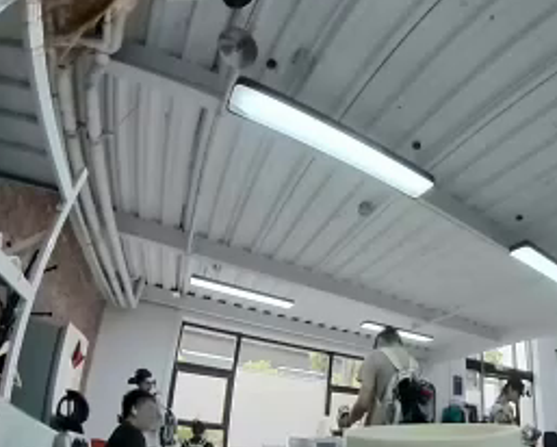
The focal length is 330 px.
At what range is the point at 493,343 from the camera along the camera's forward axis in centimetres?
436.3

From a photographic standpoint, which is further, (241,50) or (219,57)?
(219,57)

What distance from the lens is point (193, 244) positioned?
12.677ft

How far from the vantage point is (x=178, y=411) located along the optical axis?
4935 millimetres

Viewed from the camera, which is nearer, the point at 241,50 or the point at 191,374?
the point at 241,50

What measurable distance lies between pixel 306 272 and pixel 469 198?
217.6cm

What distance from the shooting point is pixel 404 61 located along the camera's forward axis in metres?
1.80

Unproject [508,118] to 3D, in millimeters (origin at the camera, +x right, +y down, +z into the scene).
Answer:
(1341, -768, 1790)

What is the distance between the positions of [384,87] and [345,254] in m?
2.02

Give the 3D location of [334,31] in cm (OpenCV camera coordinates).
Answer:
(22.5, -104.5, 180.5)

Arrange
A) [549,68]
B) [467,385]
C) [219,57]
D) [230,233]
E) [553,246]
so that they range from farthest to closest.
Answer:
[467,385] → [230,233] → [553,246] → [219,57] → [549,68]

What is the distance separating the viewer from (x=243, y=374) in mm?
5407

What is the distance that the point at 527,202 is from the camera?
2235mm

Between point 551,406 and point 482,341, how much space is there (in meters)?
1.87

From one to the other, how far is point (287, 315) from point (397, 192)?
368.2 cm

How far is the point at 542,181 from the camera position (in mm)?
2022

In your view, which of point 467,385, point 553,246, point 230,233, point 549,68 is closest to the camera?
point 549,68

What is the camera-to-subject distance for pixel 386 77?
6.269ft

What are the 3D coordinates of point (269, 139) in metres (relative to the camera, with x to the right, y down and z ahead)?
(-0.075, -0.597, 2.572)

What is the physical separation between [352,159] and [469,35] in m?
0.93

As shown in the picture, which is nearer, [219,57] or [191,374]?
[219,57]

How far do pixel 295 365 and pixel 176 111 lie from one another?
456.8 centimetres

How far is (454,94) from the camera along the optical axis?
72.14 inches
